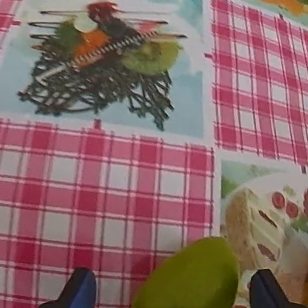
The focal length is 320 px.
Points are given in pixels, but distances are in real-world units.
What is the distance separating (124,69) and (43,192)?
3.07 inches

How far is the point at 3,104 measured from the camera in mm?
143

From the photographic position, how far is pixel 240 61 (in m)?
0.192

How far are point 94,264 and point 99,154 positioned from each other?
51 millimetres

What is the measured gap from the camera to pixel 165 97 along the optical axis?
0.551 feet

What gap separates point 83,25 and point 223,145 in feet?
0.345

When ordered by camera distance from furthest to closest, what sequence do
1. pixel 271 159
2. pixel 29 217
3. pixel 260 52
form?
pixel 260 52, pixel 271 159, pixel 29 217

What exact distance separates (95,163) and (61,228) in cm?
3.4

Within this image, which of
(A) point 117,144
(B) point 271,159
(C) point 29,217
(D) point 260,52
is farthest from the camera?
(D) point 260,52

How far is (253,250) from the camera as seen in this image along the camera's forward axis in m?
0.151

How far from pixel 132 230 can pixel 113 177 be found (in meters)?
0.026

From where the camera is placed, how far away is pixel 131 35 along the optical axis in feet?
0.579

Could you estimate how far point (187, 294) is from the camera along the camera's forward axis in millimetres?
106

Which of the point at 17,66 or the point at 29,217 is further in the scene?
the point at 17,66

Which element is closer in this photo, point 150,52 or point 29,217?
point 29,217

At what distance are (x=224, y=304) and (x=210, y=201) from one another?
57 millimetres

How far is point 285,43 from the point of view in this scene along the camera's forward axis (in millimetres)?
212

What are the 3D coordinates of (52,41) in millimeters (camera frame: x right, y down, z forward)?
(-56, -64, 162)

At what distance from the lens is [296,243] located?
0.159 metres

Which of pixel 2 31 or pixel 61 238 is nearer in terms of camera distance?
pixel 61 238

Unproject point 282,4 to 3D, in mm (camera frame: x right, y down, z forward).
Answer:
(104, -128, 228)

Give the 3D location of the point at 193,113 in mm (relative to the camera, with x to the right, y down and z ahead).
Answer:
(21, -22, 169)

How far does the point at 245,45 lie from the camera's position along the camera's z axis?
198mm
